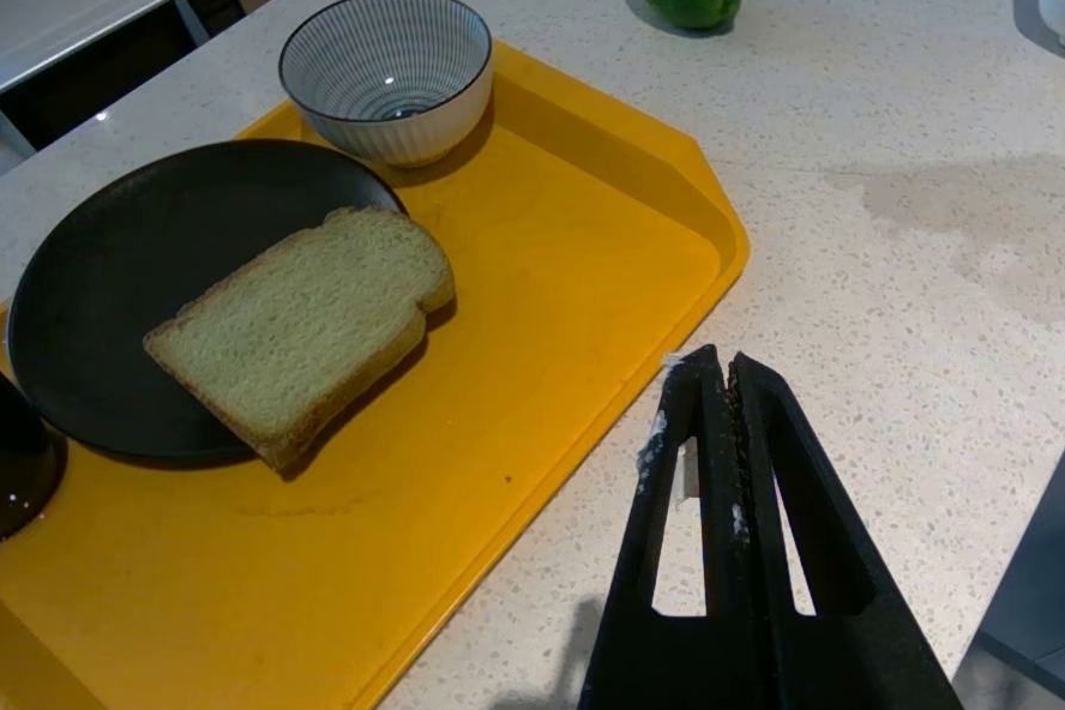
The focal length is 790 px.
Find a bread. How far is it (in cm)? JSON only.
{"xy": [281, 344], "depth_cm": 36.6}
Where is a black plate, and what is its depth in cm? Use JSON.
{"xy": [196, 212], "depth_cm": 43.6}
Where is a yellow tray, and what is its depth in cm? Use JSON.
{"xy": [148, 660], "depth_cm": 33.0}
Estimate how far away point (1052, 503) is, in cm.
76.9
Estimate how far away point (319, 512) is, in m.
0.364
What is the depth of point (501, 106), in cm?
48.5
